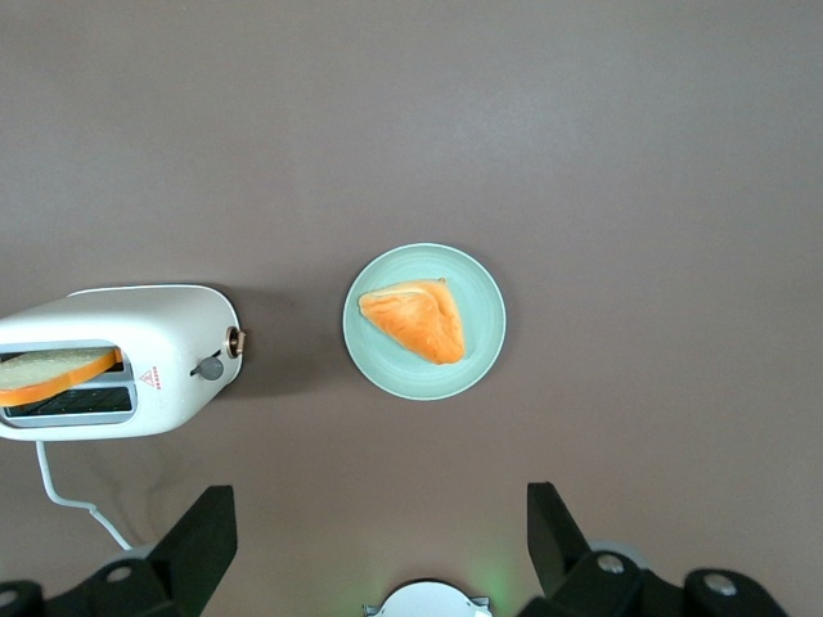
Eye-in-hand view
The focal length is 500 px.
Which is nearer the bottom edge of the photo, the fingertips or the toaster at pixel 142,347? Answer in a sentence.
The fingertips are closer to the bottom edge than the toaster at pixel 142,347.
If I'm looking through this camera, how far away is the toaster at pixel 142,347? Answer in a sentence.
The picture puts the toaster at pixel 142,347 at a depth of 47.2 cm.
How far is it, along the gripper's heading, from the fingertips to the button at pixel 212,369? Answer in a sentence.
The along-axis distance from the fingertips to the button at pixel 212,369 works out to 33.9 cm.
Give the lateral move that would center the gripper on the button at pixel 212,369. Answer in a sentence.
The left-right offset of the button at pixel 212,369 with respect to the end effector is 19.8 cm left.
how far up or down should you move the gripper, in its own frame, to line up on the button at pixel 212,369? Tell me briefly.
Move 5.1 cm down.
